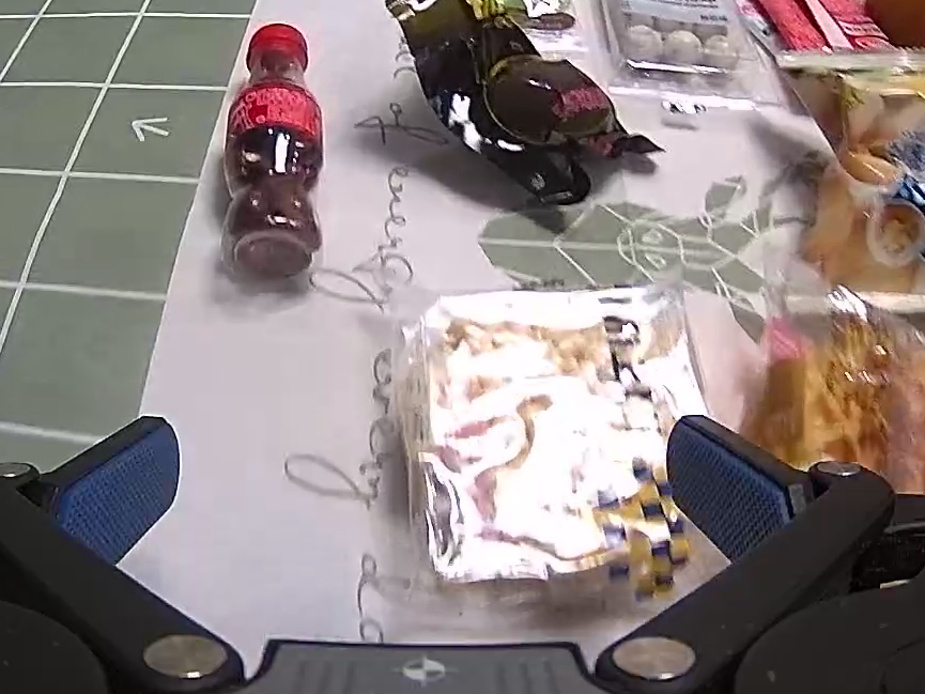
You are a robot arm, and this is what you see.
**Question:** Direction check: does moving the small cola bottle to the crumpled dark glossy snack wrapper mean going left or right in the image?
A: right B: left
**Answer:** A

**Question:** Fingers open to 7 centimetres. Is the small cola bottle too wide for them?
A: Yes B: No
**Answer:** B

